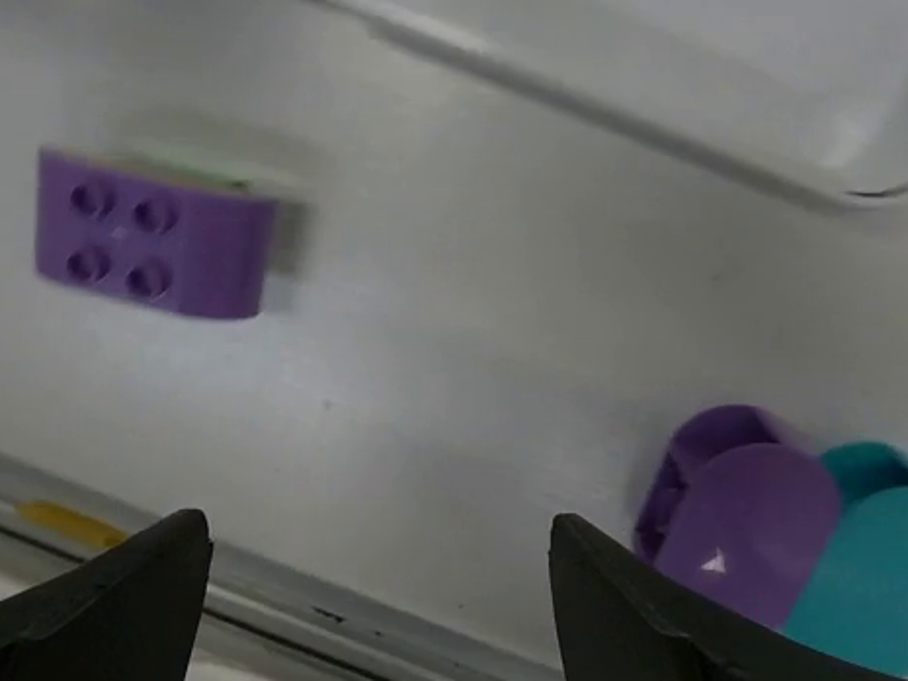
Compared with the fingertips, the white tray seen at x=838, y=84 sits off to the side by 10.9 cm right.
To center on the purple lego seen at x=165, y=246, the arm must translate left.
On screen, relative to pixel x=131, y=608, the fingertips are higher.
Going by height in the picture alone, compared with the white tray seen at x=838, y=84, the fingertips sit lower.
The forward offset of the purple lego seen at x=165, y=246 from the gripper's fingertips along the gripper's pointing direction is 7.2 cm.
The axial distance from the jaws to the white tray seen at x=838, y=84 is 10.0 cm.
